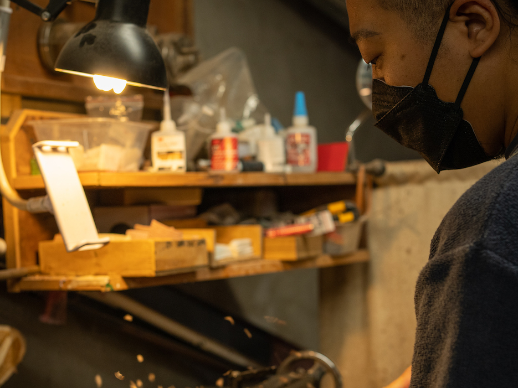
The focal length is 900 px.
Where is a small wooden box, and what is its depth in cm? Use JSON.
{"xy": [125, 257], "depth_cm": 145.5}
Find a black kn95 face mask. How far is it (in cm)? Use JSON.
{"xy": [429, 119], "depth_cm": 98.7}
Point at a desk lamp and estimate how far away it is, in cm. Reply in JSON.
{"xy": [117, 34], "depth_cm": 120.9}
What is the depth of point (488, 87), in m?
0.940
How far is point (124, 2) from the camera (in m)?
1.223
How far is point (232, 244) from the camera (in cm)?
171.3
